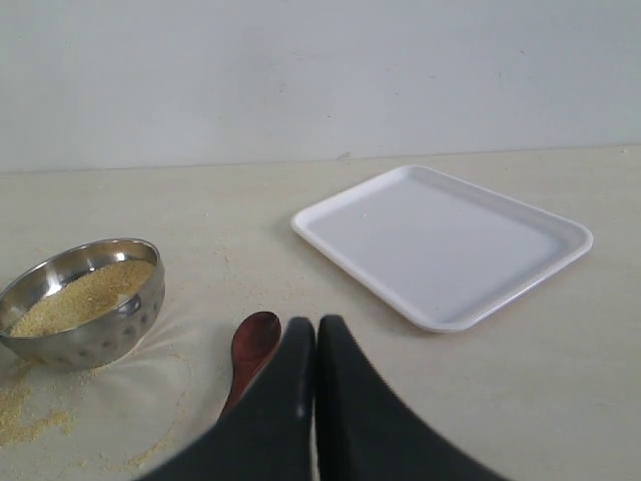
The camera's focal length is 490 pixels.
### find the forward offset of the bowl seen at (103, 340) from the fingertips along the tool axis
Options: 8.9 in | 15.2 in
8.9 in

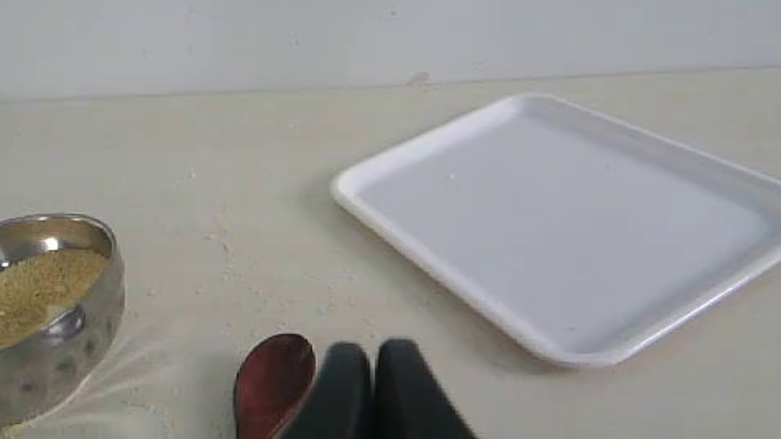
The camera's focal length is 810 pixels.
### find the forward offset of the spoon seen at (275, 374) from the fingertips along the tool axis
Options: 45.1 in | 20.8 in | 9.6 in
9.6 in

